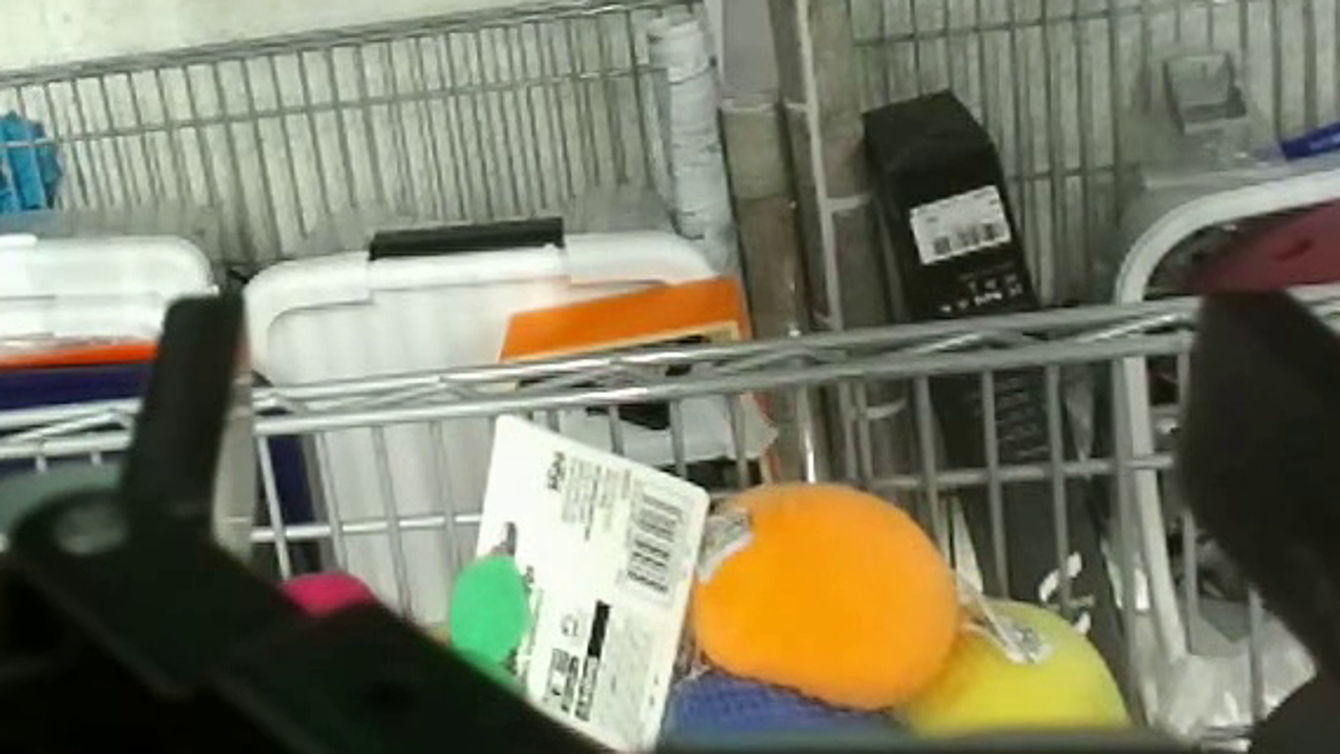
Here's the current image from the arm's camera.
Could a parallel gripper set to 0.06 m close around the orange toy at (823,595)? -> No
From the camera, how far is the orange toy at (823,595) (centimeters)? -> 52.9
